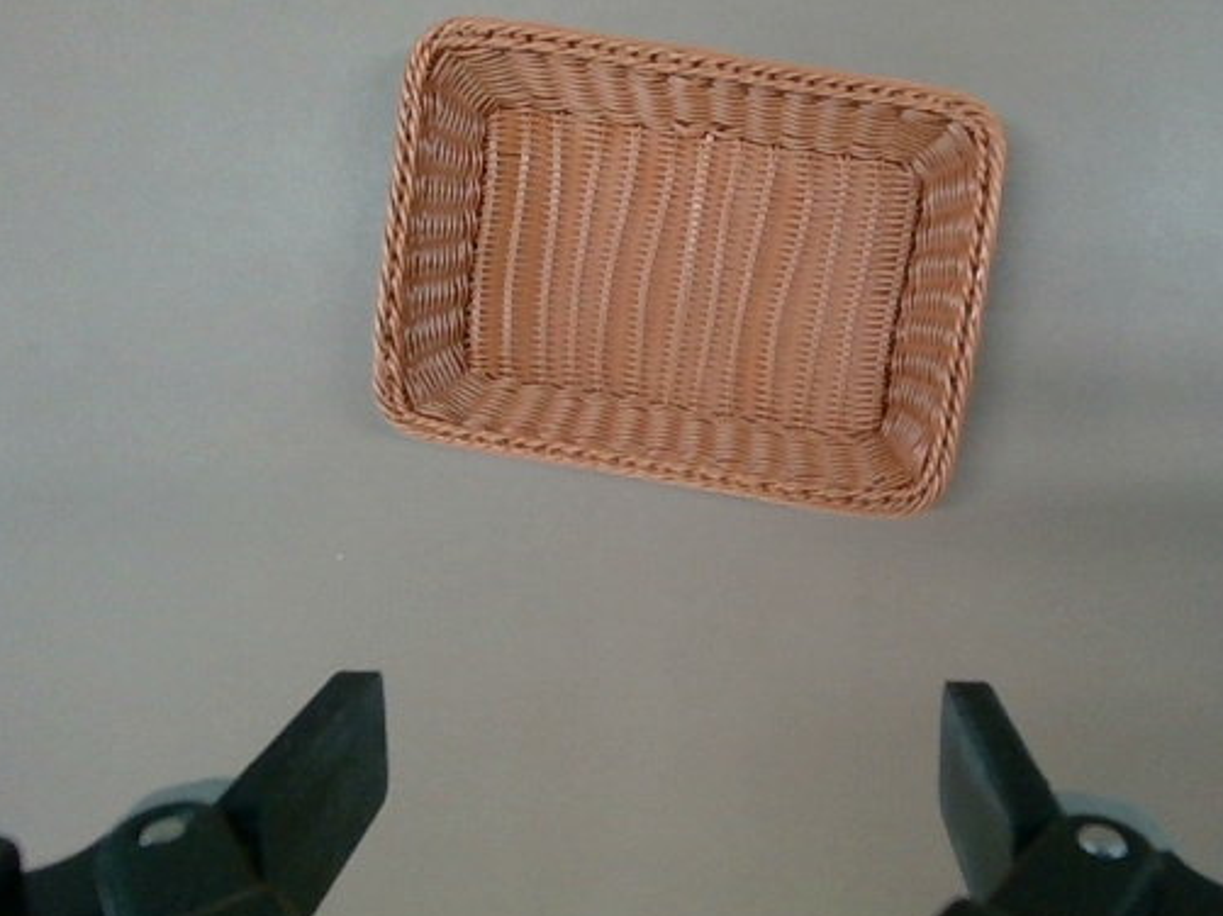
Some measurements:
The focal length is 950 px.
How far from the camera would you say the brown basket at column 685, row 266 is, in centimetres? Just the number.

59.9

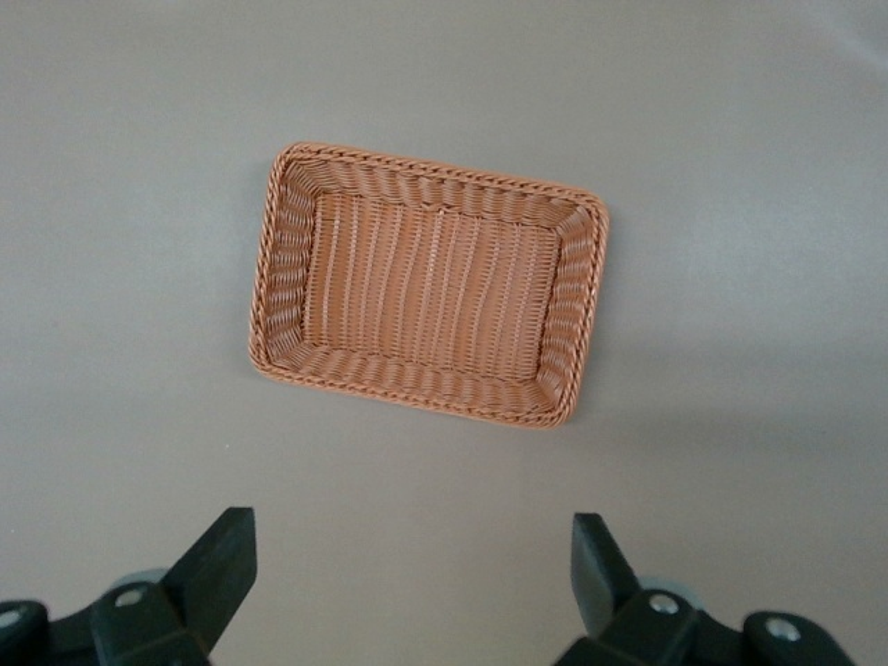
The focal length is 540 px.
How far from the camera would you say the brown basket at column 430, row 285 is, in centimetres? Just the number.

60.3

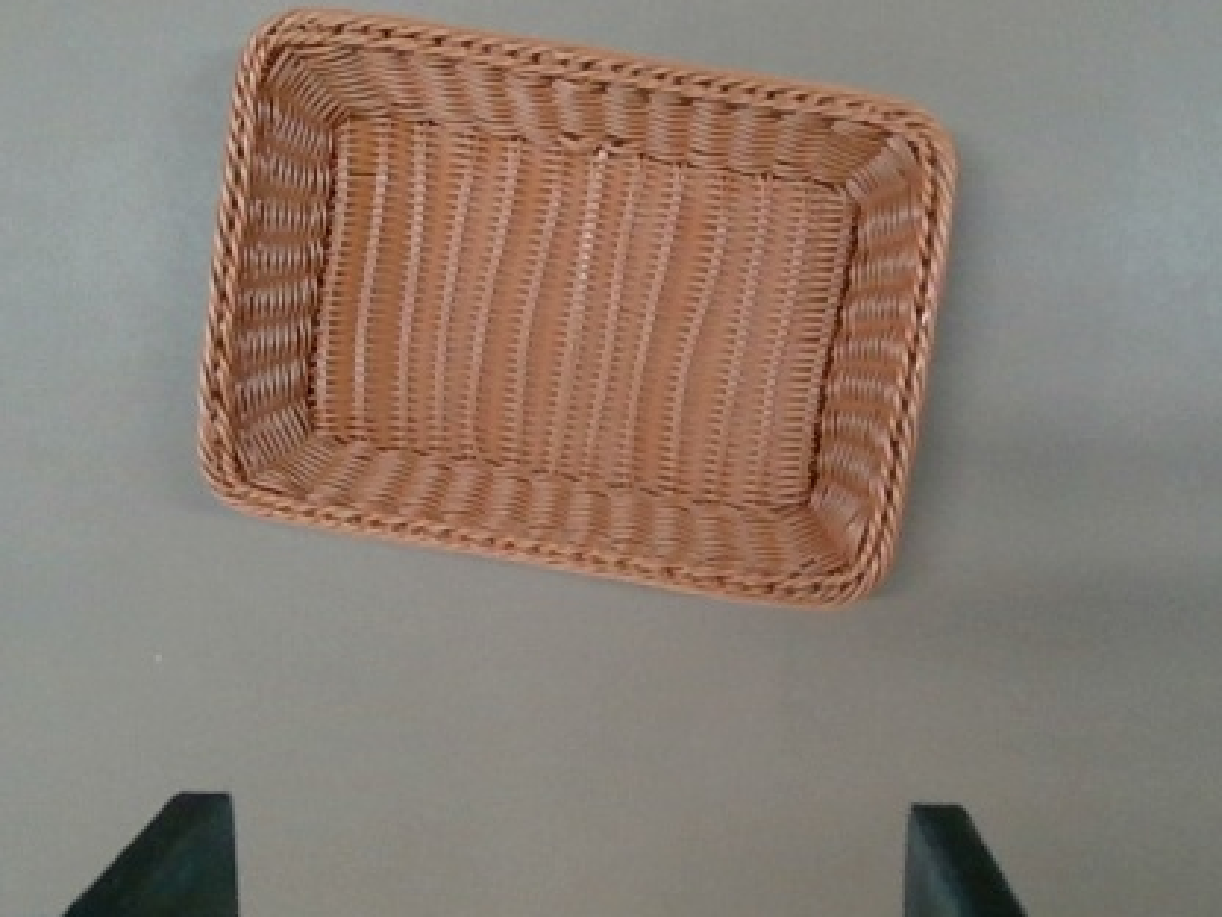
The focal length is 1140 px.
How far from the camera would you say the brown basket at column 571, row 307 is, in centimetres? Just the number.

60.3

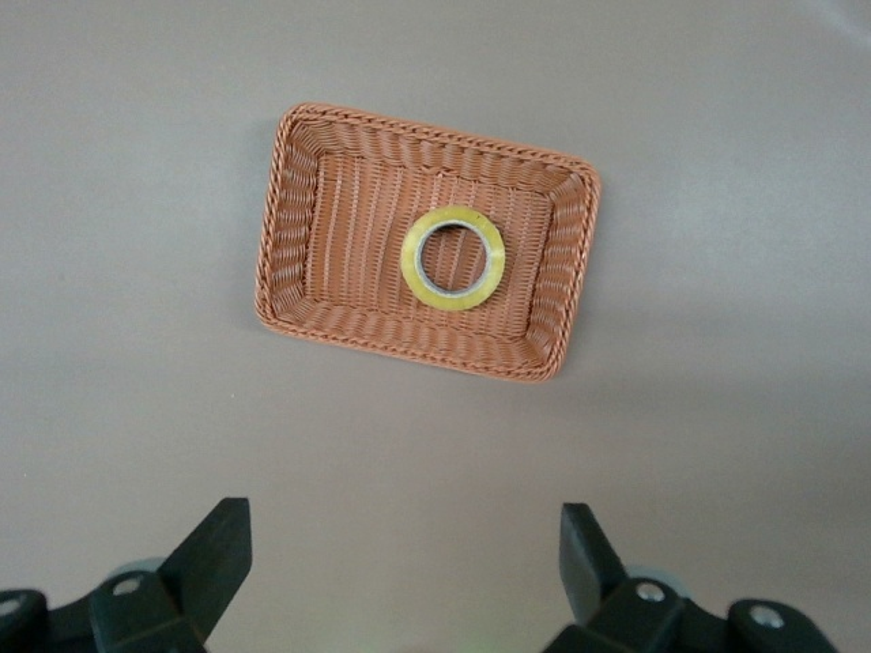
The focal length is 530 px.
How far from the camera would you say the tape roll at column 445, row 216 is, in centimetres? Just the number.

58.5

